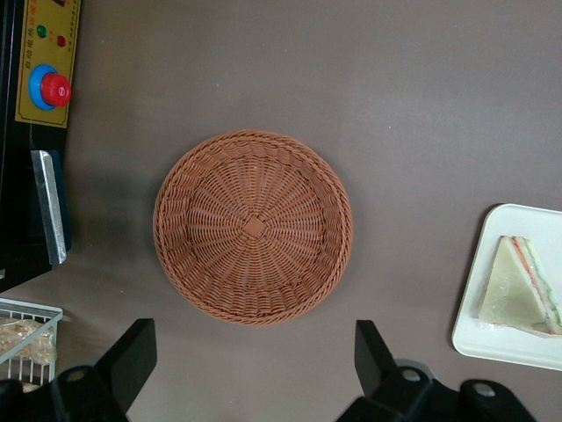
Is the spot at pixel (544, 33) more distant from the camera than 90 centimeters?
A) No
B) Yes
A) No
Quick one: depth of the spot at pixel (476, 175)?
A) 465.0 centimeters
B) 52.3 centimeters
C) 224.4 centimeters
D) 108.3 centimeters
B) 52.3 centimeters
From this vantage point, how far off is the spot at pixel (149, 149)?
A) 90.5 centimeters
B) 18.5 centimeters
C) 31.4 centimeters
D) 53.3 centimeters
D) 53.3 centimeters
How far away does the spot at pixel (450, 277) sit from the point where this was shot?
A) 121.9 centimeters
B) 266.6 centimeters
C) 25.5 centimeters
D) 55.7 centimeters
D) 55.7 centimeters
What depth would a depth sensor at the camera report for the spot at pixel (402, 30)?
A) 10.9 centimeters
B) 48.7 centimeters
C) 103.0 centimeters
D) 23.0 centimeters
B) 48.7 centimeters
